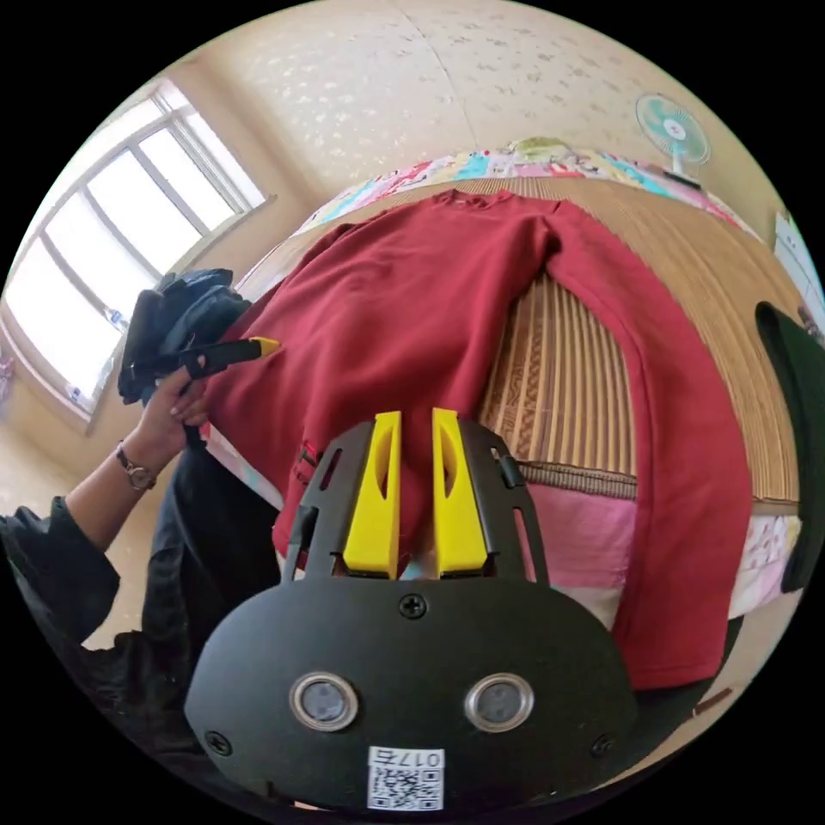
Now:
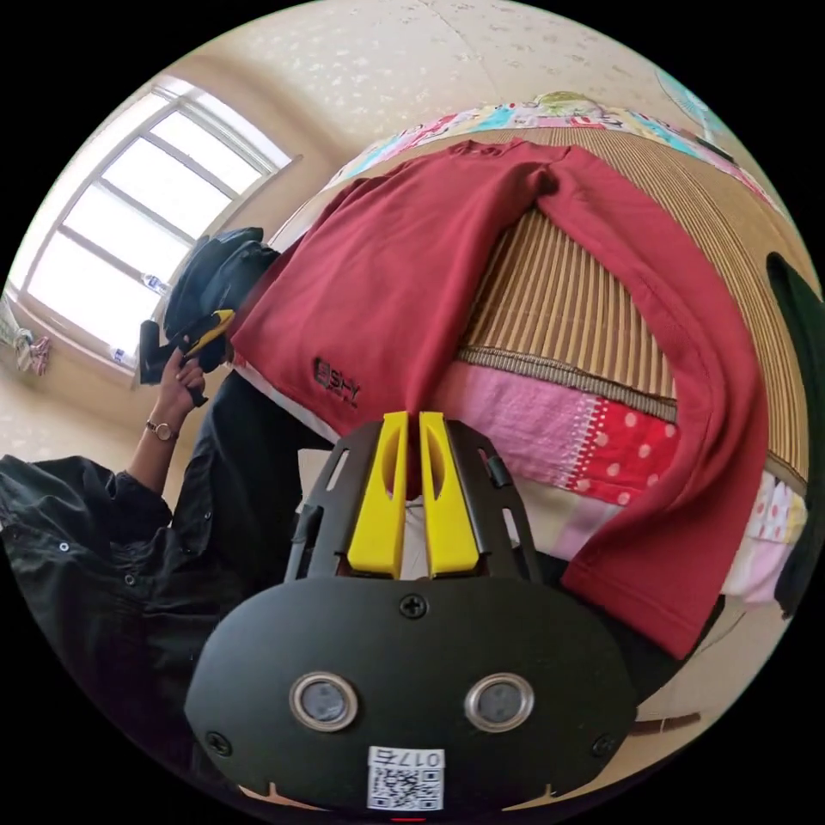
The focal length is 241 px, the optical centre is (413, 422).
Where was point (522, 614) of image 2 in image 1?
on the gripper
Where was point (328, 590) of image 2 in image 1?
on the gripper
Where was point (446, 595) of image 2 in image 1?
on the gripper
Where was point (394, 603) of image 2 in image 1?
on the gripper
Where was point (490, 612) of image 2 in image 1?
on the gripper
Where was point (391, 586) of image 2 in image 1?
on the gripper
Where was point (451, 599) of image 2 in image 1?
on the gripper
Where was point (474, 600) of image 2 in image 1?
on the gripper
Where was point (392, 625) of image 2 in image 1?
on the gripper
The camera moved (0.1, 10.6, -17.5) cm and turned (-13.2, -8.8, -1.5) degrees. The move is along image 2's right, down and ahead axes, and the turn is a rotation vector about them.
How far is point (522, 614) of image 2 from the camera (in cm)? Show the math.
In image 1: it moves with the camera, so can't triangulate
Depth ≈ 4.2 cm
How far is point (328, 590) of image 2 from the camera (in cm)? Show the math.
In image 1: it moves with the camera, so can't triangulate
Depth ≈ 4.7 cm
